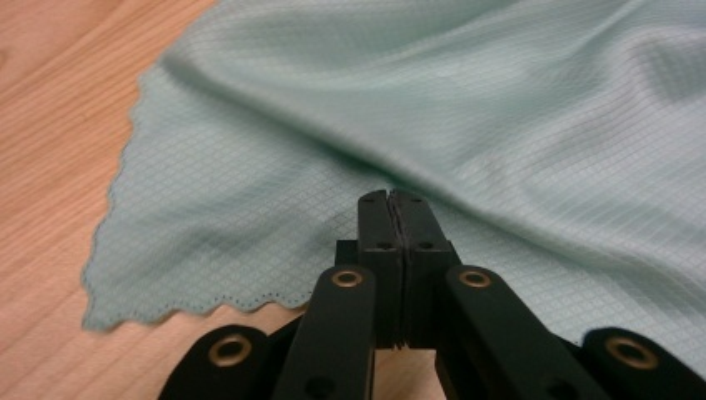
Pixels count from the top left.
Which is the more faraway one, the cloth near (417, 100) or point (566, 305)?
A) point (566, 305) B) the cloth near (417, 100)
B
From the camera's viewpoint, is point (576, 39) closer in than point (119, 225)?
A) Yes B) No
B
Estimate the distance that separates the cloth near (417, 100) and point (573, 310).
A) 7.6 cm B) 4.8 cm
A
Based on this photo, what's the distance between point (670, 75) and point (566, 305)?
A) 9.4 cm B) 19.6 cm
A
